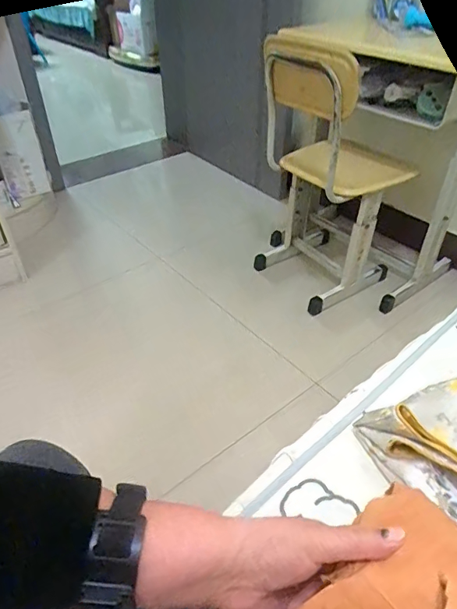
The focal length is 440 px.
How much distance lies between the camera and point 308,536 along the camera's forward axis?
0.285 m

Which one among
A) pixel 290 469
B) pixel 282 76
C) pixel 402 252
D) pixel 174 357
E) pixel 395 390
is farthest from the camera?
pixel 174 357

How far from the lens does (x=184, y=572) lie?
0.278 metres

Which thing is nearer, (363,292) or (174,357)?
(363,292)

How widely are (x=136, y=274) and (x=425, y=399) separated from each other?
110.9 cm

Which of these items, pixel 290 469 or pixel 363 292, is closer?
pixel 290 469

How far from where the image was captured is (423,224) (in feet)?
4.470

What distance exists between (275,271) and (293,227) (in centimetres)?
17.3

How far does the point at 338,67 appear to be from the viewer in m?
0.998

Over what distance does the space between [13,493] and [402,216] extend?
1319mm

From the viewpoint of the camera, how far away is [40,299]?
145.8cm

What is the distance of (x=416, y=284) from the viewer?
145.4 cm

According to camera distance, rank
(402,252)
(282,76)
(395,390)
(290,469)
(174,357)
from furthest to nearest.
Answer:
(174,357), (402,252), (282,76), (395,390), (290,469)

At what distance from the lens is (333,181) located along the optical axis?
1.162 metres

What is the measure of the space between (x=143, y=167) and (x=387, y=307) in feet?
4.518

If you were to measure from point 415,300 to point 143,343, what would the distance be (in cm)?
97.2

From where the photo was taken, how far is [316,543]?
28.3 centimetres

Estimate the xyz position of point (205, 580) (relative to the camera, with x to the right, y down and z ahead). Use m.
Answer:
(-0.015, 0.176, 0.281)

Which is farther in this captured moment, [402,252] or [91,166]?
[91,166]

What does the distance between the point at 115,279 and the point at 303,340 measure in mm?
717

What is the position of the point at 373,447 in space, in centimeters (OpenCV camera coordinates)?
(17.2, 16.9, 52.2)

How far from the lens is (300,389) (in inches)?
46.46

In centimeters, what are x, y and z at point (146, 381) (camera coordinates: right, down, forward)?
(-32.1, 30.0, 172.7)
